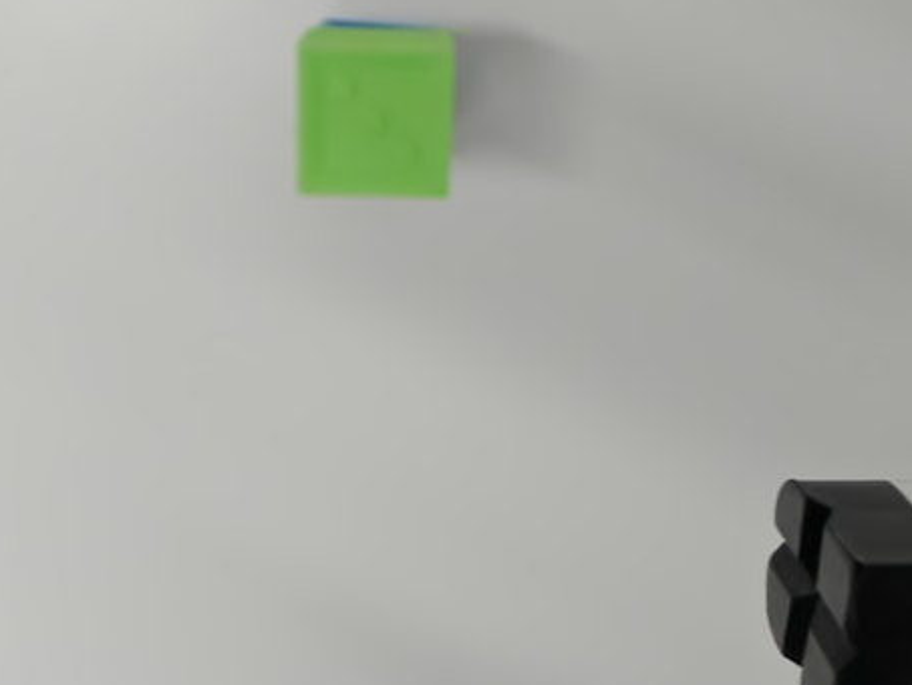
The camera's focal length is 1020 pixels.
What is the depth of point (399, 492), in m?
0.509
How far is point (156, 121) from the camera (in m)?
0.458
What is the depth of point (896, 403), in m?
0.495
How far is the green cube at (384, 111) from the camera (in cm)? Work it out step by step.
Real span ≈ 5.3 cm
Endpoints: (300, 111), (451, 111)
Span in pixels = 451 − 300 = 151 px
Distance = focal length × real span ÷ span in pixels = 1020 × 5.3 ÷ 151 = 35.8 cm
